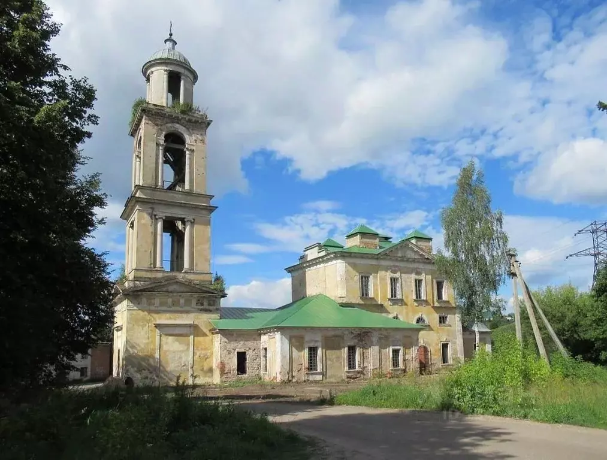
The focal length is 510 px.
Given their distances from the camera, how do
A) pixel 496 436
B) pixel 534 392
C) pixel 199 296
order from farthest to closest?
pixel 199 296 → pixel 534 392 → pixel 496 436

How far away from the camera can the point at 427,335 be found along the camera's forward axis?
38188 mm

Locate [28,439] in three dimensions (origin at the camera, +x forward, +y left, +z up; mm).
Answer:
(7758, 4204, -3210)

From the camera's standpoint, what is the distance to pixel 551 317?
31.5m

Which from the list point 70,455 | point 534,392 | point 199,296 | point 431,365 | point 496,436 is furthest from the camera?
point 431,365

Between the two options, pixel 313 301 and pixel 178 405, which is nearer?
pixel 178 405

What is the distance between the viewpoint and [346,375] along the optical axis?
97.3 ft

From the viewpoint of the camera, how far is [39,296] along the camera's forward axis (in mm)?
10789

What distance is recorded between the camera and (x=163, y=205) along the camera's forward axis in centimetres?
2959

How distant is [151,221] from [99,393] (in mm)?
18424

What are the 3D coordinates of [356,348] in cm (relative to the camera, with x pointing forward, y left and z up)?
(3055, -321, -712)

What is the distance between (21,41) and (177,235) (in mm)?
23567

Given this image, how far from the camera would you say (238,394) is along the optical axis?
2227cm

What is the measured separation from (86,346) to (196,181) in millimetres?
17712

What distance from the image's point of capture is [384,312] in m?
36.8

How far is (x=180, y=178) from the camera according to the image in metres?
32.4

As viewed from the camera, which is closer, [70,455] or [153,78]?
[70,455]

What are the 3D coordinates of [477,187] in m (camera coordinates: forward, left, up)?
(33.69, -11.53, 2.84)

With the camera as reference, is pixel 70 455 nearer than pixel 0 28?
Yes

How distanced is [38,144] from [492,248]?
28.5 metres

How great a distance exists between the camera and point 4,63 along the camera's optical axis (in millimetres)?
10461

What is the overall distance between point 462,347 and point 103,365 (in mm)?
28232

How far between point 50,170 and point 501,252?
28.6m
